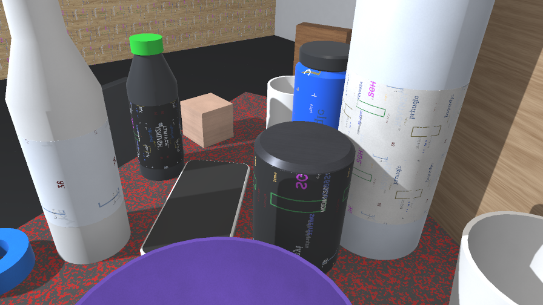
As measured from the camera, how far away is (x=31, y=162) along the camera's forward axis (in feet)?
0.871

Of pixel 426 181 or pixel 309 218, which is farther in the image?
pixel 426 181

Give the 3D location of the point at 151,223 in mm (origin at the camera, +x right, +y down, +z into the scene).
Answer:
(-112, 67, 357)

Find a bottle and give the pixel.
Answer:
(154, 109)

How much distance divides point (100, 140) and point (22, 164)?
214.0 centimetres

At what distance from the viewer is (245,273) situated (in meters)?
0.265

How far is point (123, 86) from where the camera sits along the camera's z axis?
6.189 feet

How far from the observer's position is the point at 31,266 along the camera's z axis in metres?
0.304

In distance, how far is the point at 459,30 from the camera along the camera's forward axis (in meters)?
0.230

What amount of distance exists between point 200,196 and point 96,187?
11.5cm

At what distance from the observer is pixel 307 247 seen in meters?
0.281

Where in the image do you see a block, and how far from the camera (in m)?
[207, 119], 0.466 m

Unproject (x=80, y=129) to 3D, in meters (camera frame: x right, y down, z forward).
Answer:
(-0.130, -0.016, 0.259)

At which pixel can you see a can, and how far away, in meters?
[302, 189], 0.254 meters

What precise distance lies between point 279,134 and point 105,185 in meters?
0.139

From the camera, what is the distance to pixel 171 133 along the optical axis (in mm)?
395

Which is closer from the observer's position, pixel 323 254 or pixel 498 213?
pixel 498 213

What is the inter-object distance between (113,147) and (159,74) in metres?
0.100

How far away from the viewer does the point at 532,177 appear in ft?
0.882

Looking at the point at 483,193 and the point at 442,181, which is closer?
the point at 483,193

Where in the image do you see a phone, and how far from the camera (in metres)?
[200,204], 0.371 metres
